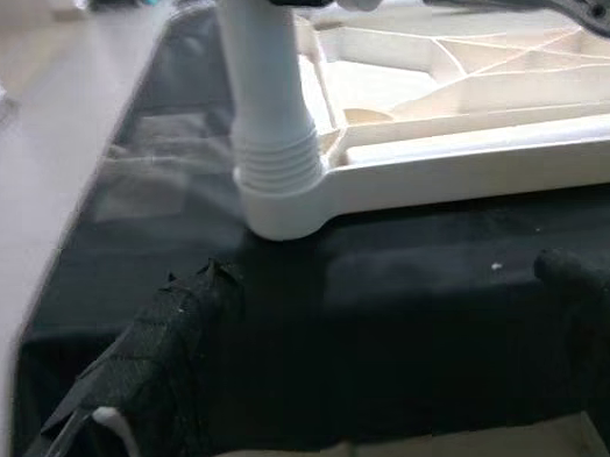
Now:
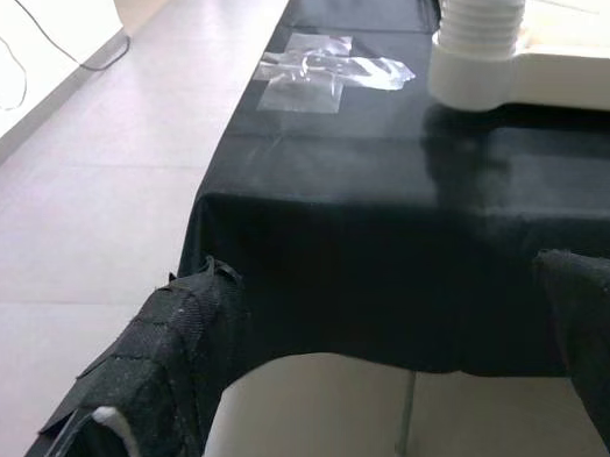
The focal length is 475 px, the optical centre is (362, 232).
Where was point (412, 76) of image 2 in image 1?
hidden
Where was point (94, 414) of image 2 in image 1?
on the gripper
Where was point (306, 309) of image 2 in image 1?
hidden
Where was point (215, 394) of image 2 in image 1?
on the gripper
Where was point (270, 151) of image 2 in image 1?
[106, 274]
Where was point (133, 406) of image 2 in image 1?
on the gripper
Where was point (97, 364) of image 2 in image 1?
on the gripper
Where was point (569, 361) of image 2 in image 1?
on the gripper
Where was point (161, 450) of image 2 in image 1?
on the gripper
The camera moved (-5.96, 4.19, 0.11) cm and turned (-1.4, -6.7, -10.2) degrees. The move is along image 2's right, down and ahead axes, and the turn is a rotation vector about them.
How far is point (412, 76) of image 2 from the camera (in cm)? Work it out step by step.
Same point in image 1: hidden, so can't triangulate
Estimated depth ≈ 36.8 cm
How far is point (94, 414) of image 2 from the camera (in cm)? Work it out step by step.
Same point in image 1: it moves with the camera, so can't triangulate
Estimated depth ≈ 5.8 cm
